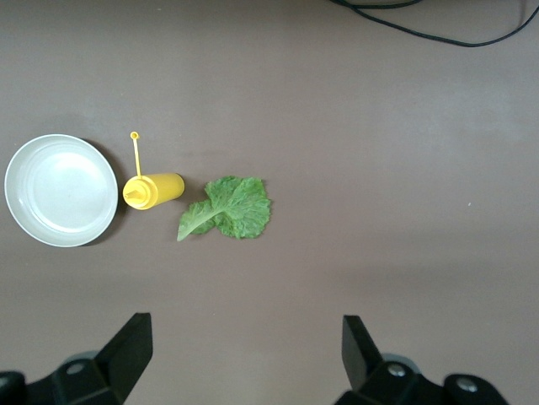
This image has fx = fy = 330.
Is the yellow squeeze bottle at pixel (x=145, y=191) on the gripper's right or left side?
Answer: The yellow squeeze bottle at pixel (x=145, y=191) is positioned to the gripper's left.
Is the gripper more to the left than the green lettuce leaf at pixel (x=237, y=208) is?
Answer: no
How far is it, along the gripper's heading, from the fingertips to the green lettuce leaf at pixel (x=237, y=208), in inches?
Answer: The forward offset of the green lettuce leaf at pixel (x=237, y=208) from the gripper's fingertips along the gripper's axis is 16.1 in.
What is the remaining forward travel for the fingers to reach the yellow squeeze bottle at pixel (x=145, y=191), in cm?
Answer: Measured along the approach axis, the fingertips are short of the yellow squeeze bottle at pixel (x=145, y=191) by 28.1 cm.
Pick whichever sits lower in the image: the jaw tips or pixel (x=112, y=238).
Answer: In the image, the jaw tips appear lower than pixel (x=112, y=238).
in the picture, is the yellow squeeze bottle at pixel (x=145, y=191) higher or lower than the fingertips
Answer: In the picture, the yellow squeeze bottle at pixel (x=145, y=191) appears higher than the fingertips.
